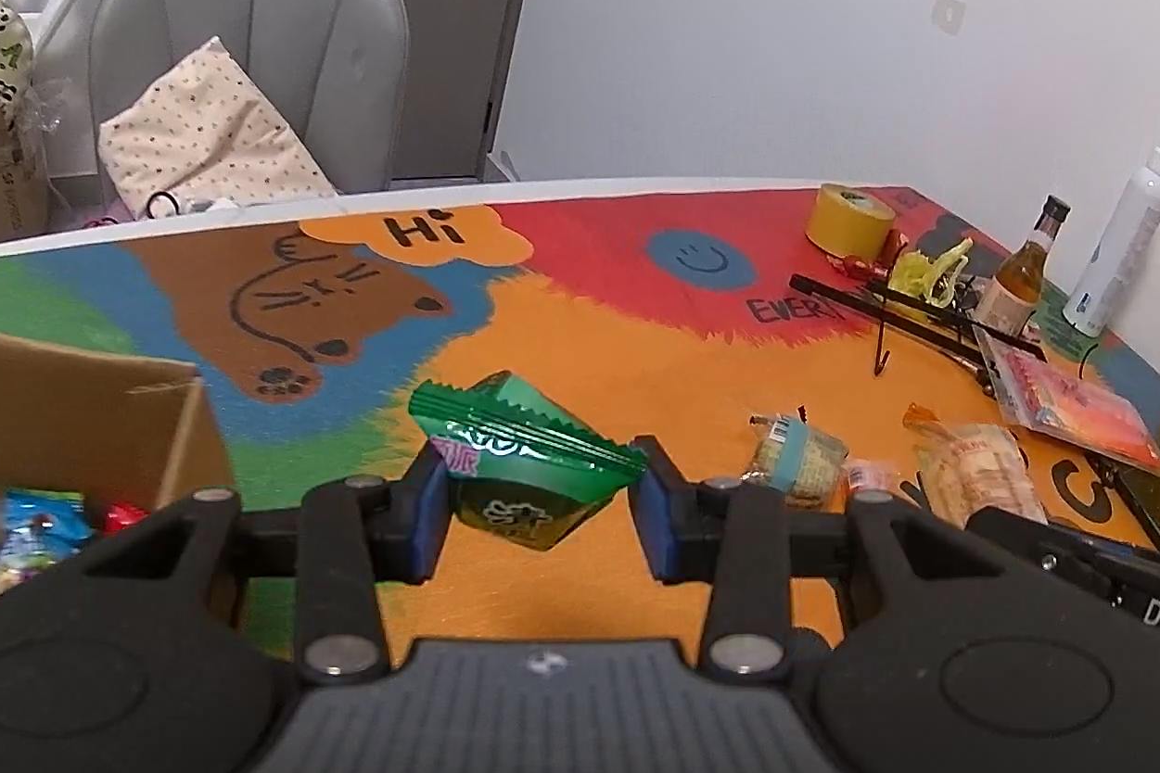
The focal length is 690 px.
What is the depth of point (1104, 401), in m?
0.47
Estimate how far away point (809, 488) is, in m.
0.33
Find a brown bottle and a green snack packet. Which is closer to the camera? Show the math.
Brown bottle: pixel (1013, 294), depth ~ 52.4 cm
Green snack packet: pixel (529, 474), depth ~ 13.1 cm
Compare the depths: 13.1 < 52.4
Closer to the camera: green snack packet
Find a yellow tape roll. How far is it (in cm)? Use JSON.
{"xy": [847, 223], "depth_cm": 59.8}
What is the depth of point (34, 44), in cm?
118.2
